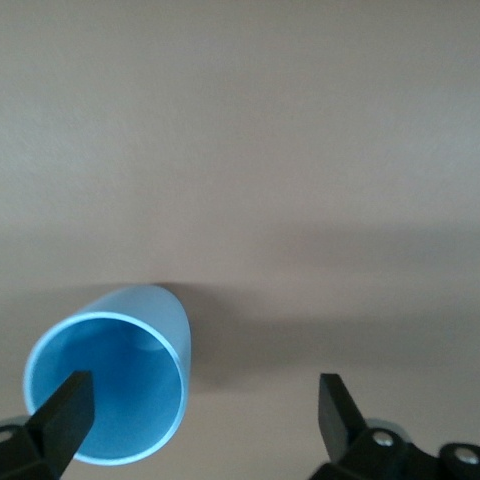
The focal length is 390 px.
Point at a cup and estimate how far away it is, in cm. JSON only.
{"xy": [129, 337], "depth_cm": 28.2}
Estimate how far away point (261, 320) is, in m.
0.282
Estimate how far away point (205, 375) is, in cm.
28.8
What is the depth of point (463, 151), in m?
0.267
